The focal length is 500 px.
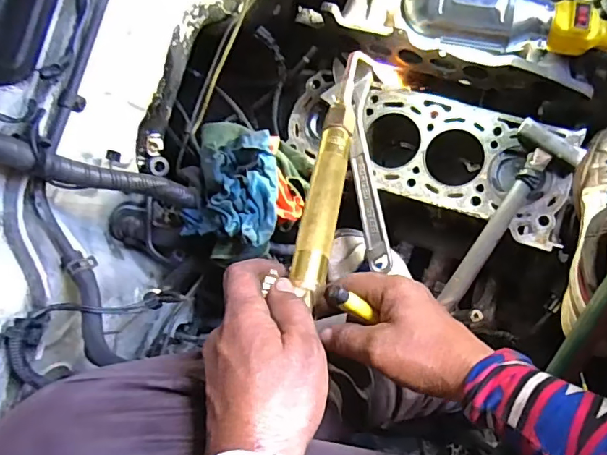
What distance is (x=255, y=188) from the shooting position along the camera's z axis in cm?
58.7

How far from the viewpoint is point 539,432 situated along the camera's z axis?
26.3 centimetres

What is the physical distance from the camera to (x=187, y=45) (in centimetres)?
68.4

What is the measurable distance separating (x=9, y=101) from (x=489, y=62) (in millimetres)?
476

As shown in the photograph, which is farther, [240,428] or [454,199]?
[454,199]

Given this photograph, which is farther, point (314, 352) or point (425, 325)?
point (425, 325)

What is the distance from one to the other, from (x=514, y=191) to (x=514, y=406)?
1.147 feet

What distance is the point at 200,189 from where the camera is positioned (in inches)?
23.73

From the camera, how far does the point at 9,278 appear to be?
1.616ft

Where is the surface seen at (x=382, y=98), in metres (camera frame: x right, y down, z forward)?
(0.108, -0.171, 0.657)

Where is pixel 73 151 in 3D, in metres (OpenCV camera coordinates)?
(-0.231, -0.078, 0.569)

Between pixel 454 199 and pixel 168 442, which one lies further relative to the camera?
pixel 454 199

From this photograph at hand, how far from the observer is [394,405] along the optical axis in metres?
0.497

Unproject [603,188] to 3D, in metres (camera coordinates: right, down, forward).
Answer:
(0.351, -0.046, 0.531)

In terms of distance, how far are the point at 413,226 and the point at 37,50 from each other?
0.456m

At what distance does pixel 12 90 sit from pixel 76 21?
8.4 cm

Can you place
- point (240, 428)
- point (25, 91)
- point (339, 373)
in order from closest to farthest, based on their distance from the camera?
point (240, 428)
point (339, 373)
point (25, 91)

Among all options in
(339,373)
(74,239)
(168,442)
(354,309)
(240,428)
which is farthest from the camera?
(74,239)

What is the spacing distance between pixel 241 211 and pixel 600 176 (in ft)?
1.402

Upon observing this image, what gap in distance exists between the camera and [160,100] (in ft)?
2.193

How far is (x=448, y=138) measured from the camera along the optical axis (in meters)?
0.694

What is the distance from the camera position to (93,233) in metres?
0.617

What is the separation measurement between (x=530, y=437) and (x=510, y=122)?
44.0 centimetres
